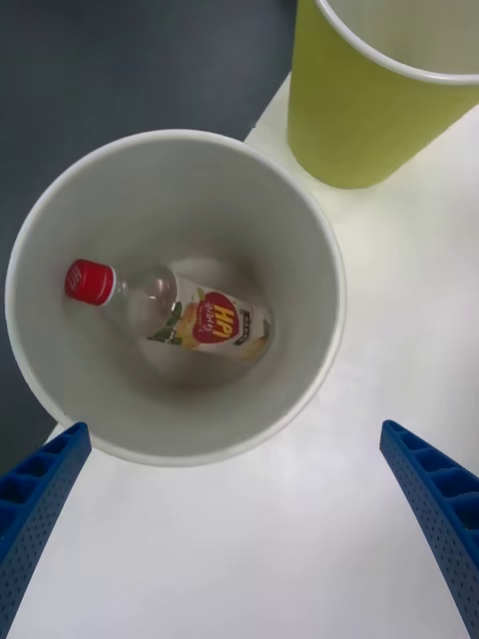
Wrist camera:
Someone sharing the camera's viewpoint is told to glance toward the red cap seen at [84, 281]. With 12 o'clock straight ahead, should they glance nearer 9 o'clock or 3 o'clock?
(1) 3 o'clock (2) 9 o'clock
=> 2
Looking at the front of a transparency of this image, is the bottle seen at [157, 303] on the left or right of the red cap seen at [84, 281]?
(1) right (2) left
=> 1
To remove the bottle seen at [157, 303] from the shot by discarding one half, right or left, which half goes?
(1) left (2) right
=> 1
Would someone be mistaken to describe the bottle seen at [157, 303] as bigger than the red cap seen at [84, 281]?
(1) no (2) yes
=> 1
